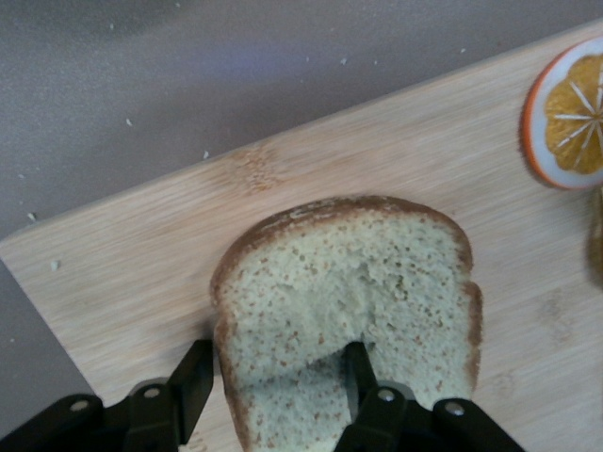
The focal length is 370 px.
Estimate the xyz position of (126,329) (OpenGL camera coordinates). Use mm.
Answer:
(-73, -42, -149)

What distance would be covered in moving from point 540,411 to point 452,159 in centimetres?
15.7

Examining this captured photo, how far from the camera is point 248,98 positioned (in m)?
0.142

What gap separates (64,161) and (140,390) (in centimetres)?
9.1

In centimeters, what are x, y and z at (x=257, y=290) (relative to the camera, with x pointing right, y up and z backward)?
(-1.7, -2.4, -13.7)

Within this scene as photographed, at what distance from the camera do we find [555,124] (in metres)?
0.146

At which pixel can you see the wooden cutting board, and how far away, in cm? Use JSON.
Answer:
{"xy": [141, 254], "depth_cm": 14.1}

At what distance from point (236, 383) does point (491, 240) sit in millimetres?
125

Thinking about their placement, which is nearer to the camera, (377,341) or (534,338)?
(377,341)

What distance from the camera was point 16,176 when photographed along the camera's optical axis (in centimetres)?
13.8

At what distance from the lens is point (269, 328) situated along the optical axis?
140 millimetres

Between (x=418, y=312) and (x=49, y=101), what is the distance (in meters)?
0.164

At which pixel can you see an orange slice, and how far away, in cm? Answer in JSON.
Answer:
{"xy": [570, 118], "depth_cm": 14.6}

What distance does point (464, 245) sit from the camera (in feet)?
0.492

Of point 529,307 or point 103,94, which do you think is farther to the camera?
point 529,307

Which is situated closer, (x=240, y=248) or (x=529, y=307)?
(x=240, y=248)

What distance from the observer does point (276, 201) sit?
0.143 m

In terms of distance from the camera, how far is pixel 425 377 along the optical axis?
0.156 m

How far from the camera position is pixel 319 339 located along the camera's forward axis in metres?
0.145
